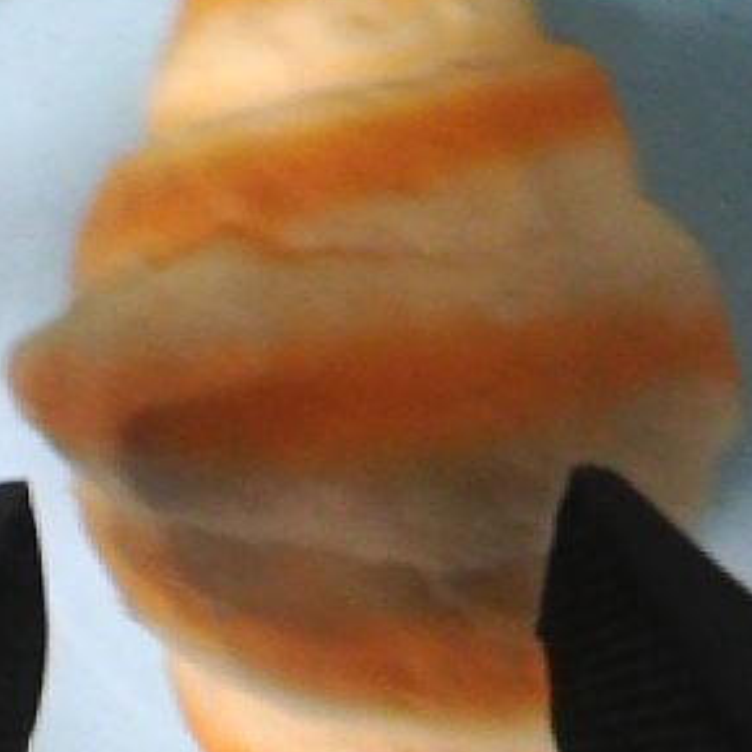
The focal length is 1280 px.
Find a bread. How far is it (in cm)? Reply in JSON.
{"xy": [383, 284], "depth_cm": 12.7}
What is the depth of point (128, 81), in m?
0.171
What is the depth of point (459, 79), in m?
0.136
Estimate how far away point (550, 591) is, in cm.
11.3
